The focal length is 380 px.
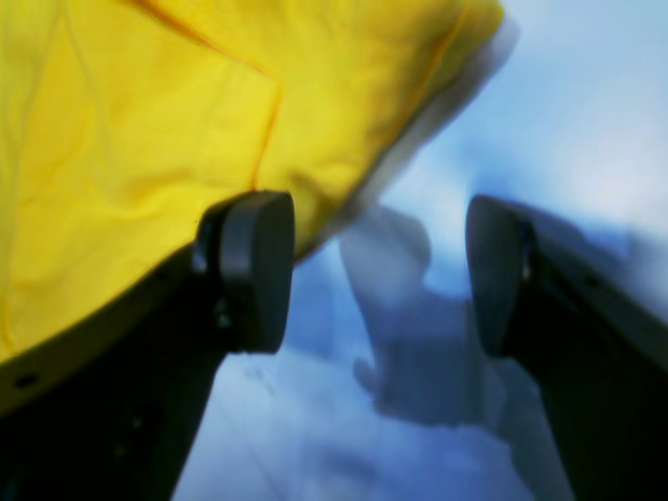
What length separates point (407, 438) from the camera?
14.9 centimetres

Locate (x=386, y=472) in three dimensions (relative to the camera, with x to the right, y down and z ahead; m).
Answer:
(0.022, 0.093, 0.158)

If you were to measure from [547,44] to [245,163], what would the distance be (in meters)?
0.103

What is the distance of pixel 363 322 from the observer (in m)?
0.149

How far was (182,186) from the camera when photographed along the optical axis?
155mm

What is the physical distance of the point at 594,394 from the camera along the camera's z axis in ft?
0.205

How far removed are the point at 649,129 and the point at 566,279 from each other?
60mm

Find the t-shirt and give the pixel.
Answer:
(104, 139)

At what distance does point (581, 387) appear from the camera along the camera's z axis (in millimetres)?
66

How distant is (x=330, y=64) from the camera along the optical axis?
0.129 meters

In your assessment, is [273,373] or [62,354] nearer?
[62,354]

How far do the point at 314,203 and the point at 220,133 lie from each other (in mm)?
42

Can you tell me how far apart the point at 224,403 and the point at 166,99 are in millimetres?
142

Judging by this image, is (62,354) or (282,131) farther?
(282,131)

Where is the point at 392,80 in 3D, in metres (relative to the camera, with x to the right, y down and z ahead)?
(0.018, -0.053, 0.118)

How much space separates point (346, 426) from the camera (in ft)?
0.536

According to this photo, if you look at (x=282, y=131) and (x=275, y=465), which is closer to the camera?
(x=282, y=131)

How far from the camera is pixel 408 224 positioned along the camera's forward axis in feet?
0.435
